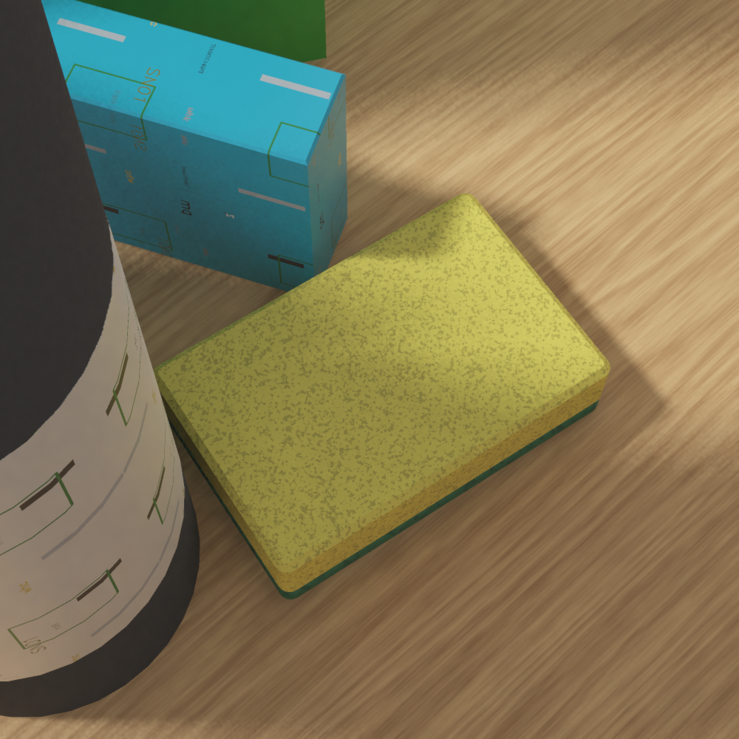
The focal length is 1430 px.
* **the sponge at pixel column 379, row 392 depth estimate:** 0.386 metres
* **range the spot at pixel column 188, row 596 to the box at pixel column 208, row 144:** 0.120 metres
* **the spot at pixel column 548, row 382 camera distance:** 0.388 metres
* **camera depth of the spot at pixel column 324, row 228:** 0.408 metres
* **the box at pixel column 208, row 144 depth from viewpoint:** 0.369 metres
* **distance camera to the spot at pixel column 566, row 424:** 0.407 metres
* **distance camera to the spot at pixel column 110, row 159:** 0.393 metres
* **depth of the spot at pixel column 188, row 596:** 0.384 metres
